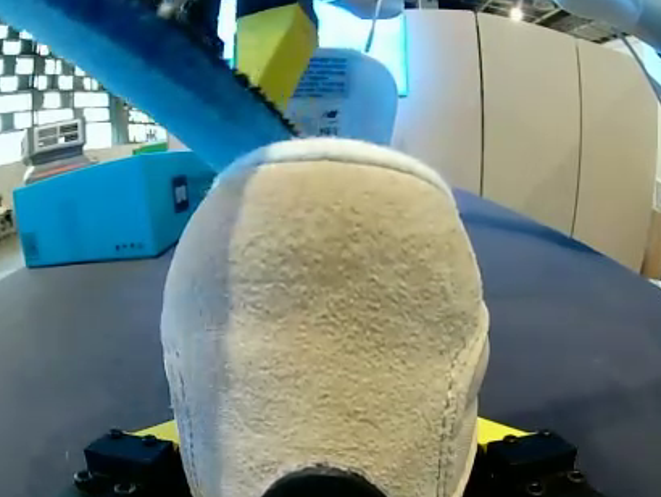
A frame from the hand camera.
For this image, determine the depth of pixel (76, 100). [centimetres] Approx. 429.5cm
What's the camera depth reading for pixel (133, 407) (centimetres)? Approx. 15.0cm
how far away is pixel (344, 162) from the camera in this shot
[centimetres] Approx. 5.9cm
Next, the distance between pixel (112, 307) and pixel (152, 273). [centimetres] Approx. 9.2cm
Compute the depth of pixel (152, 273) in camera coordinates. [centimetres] Approx. 36.5cm
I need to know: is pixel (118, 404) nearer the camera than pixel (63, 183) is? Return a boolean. True
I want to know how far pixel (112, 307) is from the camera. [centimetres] Approx. 27.6cm
